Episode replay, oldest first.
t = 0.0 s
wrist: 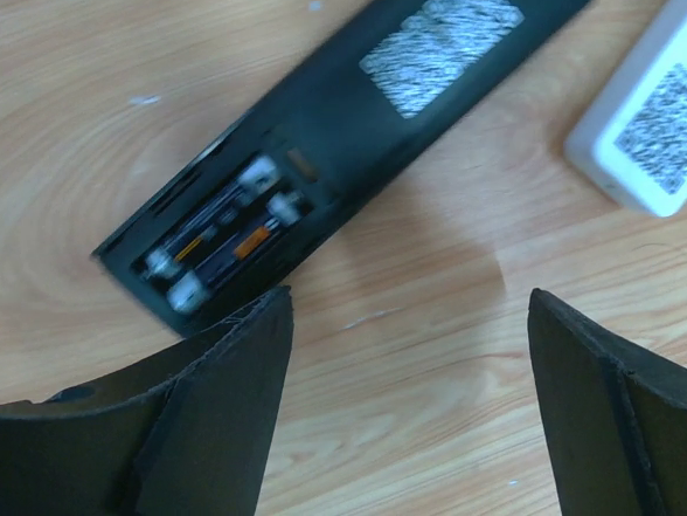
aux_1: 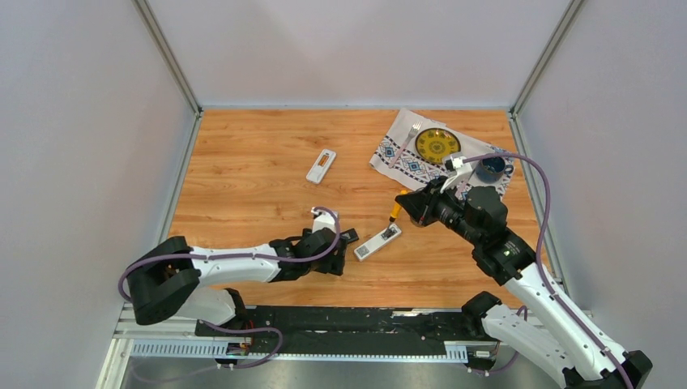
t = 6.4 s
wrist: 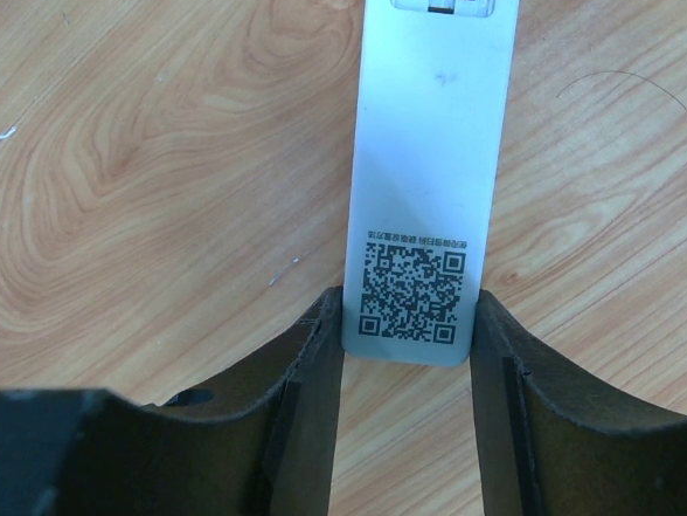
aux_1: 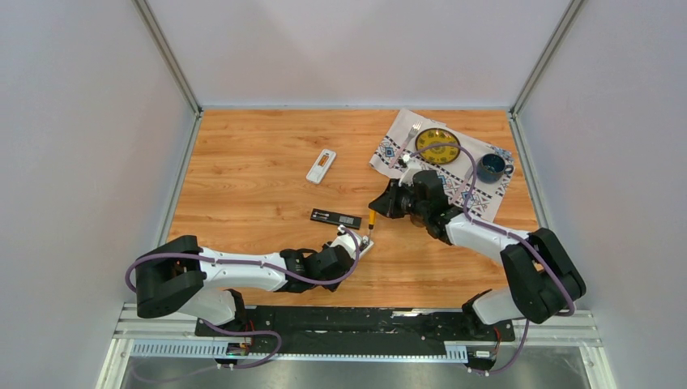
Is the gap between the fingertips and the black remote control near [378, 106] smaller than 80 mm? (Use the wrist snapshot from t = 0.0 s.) Yep.
